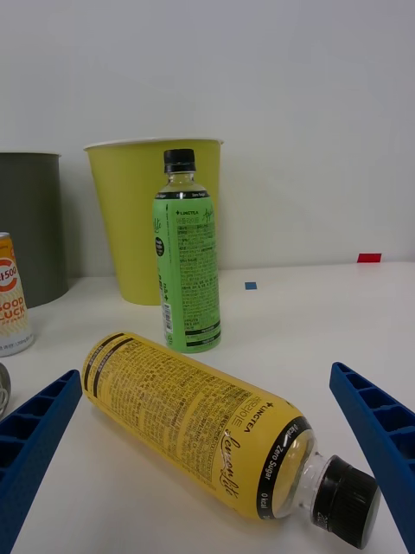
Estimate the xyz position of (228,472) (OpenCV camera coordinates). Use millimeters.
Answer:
(11, 97, 167)

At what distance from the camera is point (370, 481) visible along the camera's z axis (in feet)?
0.506

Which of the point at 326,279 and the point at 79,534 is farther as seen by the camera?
the point at 326,279

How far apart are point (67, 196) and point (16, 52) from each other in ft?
0.784

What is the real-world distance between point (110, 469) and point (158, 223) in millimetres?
210

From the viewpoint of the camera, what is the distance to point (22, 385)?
0.324 meters

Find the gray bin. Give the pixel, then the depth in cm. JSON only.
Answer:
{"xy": [30, 226], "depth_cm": 50.2}

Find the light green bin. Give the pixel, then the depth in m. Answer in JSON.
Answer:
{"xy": [130, 216], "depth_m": 0.464}

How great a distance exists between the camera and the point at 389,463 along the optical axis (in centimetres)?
9.6

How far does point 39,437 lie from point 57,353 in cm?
30.1

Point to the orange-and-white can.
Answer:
(9,298)

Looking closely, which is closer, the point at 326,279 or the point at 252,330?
the point at 252,330

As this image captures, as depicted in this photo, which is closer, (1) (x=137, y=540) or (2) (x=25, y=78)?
(1) (x=137, y=540)

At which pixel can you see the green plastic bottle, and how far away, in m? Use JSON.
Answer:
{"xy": [187, 259], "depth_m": 0.332}

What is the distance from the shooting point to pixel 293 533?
178 mm

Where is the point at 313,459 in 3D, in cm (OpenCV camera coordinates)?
(5.3, 9.1, 16.8)

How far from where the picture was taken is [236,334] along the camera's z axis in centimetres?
40.2

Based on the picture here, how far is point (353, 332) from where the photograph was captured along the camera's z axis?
38.9cm

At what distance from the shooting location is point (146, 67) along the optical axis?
0.561 meters

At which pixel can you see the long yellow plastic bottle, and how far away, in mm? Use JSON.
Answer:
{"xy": [200, 423], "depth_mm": 184}

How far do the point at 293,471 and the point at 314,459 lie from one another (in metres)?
0.014

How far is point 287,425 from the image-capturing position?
168 mm
